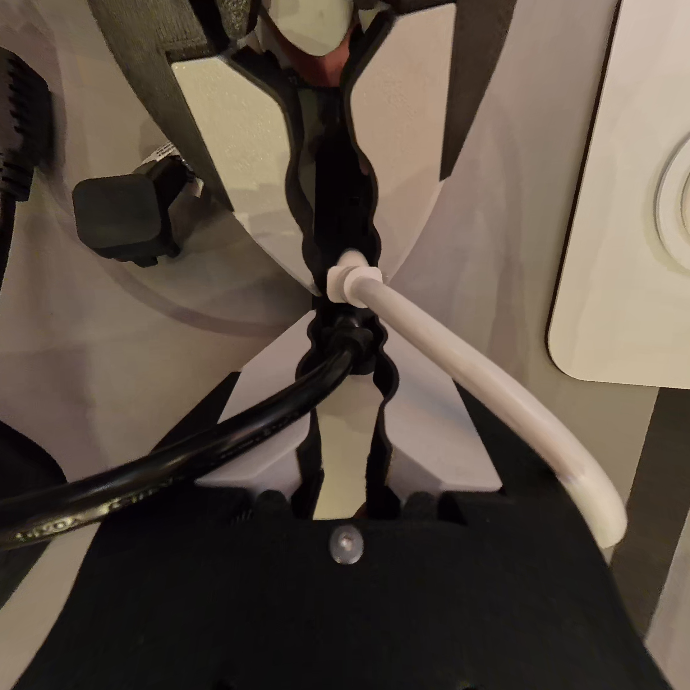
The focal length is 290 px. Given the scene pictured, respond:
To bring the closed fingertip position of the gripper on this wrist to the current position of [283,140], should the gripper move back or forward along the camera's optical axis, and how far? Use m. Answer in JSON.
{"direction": "back", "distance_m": 0.066}

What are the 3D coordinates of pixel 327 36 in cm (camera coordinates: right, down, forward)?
(-0.5, -9.6, 9.0)

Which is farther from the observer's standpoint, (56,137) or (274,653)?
(56,137)

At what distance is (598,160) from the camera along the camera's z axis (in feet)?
0.53

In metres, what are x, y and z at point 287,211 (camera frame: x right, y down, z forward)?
(-0.021, -0.048, 0.104)

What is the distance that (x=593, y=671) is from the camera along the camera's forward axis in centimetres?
3.8

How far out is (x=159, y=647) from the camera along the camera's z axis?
3.9cm

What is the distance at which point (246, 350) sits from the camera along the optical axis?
181mm

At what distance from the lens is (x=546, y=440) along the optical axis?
0.06 metres

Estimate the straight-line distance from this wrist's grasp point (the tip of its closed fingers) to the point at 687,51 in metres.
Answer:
0.23

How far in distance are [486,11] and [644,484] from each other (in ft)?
0.94

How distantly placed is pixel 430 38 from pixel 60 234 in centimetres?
20.8

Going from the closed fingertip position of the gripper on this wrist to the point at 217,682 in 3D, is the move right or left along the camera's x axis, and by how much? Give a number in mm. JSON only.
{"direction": "left", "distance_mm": 17}

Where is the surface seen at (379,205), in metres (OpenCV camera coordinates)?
(0.012, -0.050, 0.102)

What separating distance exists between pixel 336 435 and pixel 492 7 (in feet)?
0.63

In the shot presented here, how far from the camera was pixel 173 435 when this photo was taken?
0.242 feet

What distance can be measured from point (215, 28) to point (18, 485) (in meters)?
0.26

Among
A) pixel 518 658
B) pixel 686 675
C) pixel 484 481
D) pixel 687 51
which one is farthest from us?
pixel 686 675

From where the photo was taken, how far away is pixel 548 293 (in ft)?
0.59

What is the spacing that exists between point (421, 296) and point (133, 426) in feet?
0.66

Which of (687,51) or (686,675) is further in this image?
(686,675)

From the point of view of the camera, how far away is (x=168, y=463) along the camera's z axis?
0.197 ft

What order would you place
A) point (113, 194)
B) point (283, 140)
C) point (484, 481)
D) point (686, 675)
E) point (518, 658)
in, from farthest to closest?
point (686, 675), point (113, 194), point (283, 140), point (484, 481), point (518, 658)

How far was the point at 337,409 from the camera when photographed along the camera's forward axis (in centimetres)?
19.0

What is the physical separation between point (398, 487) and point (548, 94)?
21.7 centimetres

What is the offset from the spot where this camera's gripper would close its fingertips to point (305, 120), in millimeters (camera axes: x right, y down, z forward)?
(-22, -108, 6)

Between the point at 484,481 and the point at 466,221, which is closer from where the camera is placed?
the point at 484,481
